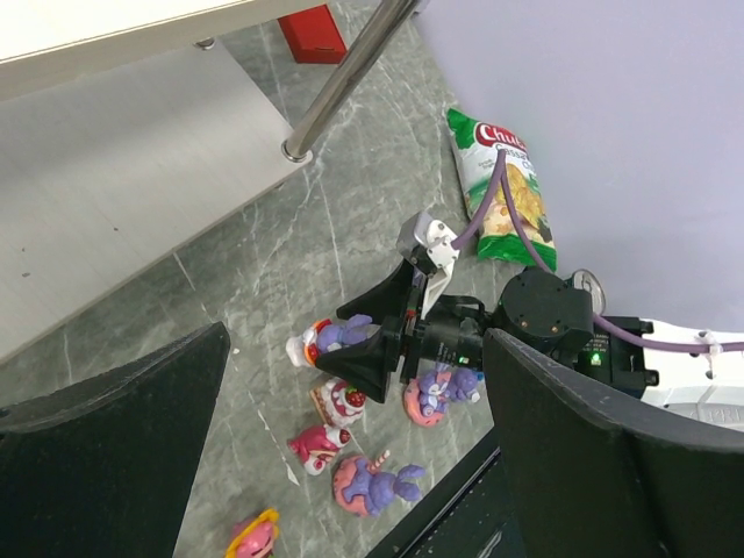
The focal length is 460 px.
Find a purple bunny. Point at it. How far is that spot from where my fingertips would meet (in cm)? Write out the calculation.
Where the fingertips would meet: pixel (352, 336), depth ≈ 14.9 cm
Purple bunny: pixel (378, 488), depth ≈ 45.9 cm
Ahead = object depth - fingertip depth = 45.9 - 14.9 = 31.0 cm
Right of the fingertips ≈ 1.4 cm
Down from the fingertips ≈ 19.2 cm
Distance = √(ahead² + right² + down²) = √(31.0² + 1.4² + 19.2²) = 36.5 cm
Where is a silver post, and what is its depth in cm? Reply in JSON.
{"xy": [314, 119], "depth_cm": 46.2}
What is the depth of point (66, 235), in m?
0.368
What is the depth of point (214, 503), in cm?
41.8
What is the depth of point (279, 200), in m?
0.566
